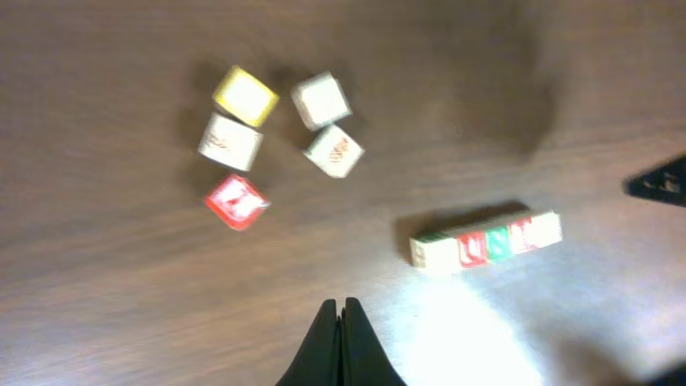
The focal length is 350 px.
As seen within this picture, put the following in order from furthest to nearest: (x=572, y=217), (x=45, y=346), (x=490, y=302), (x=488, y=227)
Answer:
(x=572, y=217) → (x=490, y=302) → (x=488, y=227) → (x=45, y=346)

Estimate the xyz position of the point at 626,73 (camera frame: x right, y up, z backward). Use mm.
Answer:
(345, 147, -421)

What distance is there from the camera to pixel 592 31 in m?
0.40

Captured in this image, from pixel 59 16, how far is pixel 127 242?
0.552 ft

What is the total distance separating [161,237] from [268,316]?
0.11 metres

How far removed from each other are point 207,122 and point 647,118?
0.52 metres

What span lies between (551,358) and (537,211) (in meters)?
0.17

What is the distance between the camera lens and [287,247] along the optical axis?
0.980 feet

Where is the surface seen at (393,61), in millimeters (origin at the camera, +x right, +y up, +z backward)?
(46, 124, -325)

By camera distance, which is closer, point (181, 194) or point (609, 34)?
point (181, 194)

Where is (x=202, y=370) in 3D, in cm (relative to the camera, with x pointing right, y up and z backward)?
(-11.6, -14.3, -28.0)

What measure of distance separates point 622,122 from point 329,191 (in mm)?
380

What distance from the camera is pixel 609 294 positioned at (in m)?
0.43

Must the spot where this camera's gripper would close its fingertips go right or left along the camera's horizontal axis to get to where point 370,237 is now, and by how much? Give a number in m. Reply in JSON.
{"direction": "right", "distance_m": 0.025}

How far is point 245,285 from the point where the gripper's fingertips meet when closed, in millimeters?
214

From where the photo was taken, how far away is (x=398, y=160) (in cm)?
32.9

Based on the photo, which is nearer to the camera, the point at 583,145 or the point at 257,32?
the point at 257,32

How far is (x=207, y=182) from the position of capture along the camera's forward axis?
278 millimetres

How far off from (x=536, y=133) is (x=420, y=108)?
14.5 centimetres

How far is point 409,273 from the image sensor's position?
13.24 inches

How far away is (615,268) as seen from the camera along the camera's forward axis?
0.43 m

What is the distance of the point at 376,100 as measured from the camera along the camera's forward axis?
0.32m

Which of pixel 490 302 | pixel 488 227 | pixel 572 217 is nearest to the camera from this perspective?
pixel 488 227

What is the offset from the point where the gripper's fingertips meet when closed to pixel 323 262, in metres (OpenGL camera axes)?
(-0.018, -0.027, -0.213)

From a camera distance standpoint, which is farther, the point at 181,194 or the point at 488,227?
the point at 488,227

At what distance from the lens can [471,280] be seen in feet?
1.18

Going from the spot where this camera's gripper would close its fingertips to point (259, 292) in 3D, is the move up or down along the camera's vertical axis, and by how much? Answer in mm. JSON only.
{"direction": "down", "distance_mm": 49}
